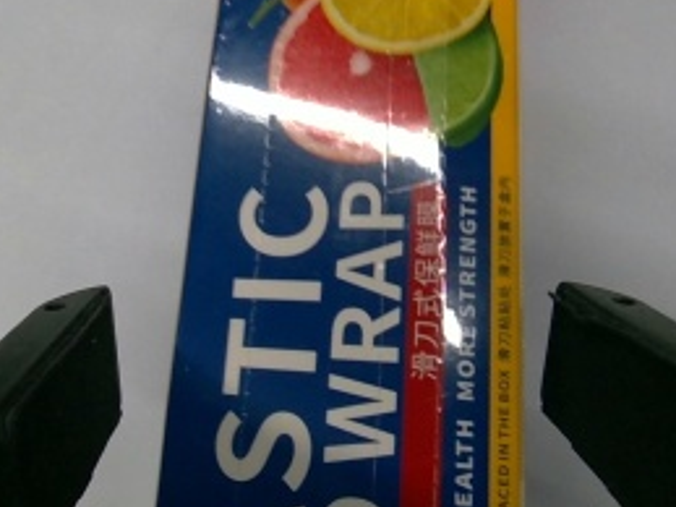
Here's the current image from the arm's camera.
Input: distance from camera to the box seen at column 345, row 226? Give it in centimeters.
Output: 8.8
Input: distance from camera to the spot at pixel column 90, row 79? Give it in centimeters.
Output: 16.2
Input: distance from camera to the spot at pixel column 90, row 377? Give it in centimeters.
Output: 7.9
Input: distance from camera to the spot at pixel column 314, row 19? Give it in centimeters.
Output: 9.9
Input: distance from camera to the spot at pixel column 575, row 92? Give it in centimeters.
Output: 15.4
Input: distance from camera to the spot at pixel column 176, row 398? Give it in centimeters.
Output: 8.4
